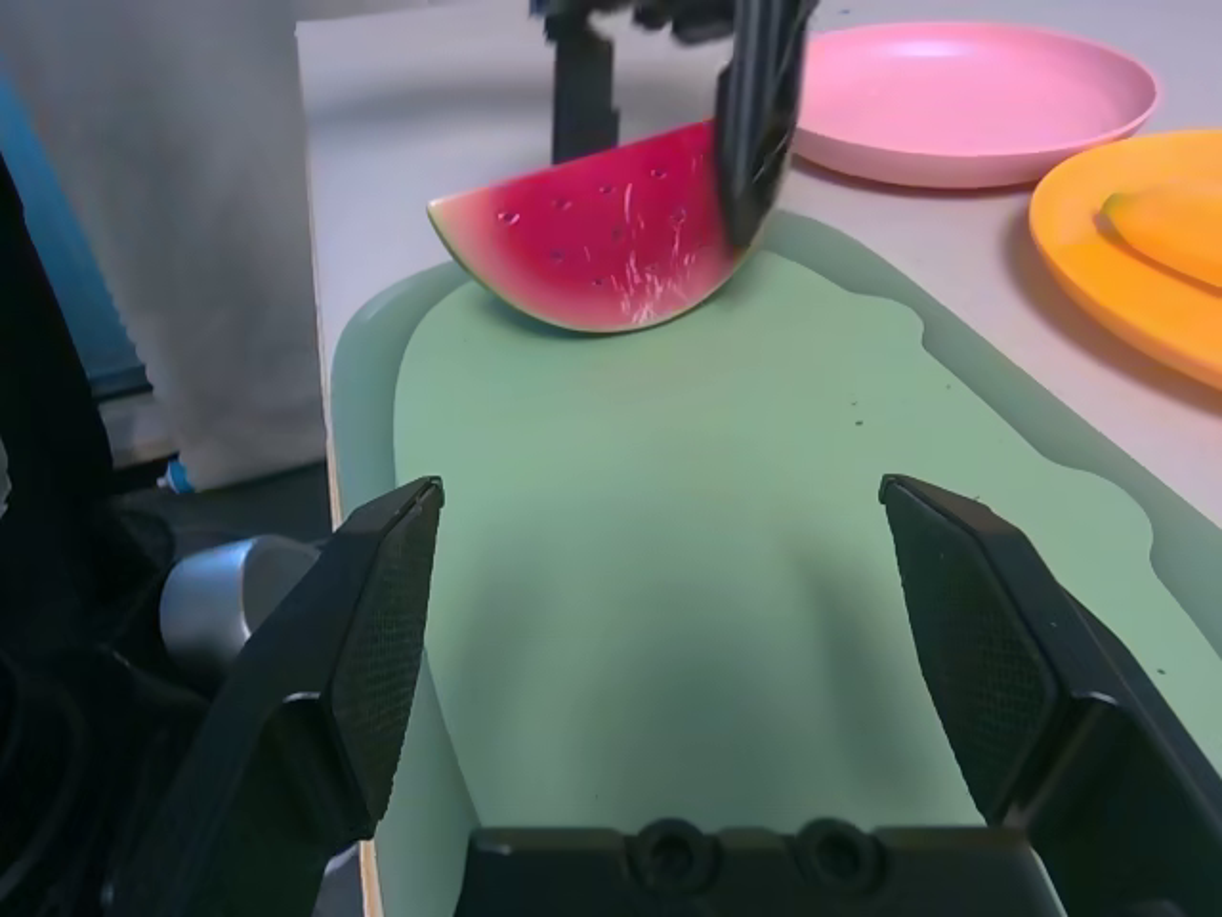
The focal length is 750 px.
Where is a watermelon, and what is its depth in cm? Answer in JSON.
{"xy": [604, 239], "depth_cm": 26.6}
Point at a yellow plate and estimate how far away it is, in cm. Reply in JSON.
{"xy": [1169, 316], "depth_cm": 25.2}
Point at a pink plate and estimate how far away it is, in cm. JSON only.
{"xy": [909, 104], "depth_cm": 40.2}
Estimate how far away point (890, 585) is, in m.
0.19
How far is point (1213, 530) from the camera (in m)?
0.20
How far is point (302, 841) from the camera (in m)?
0.08
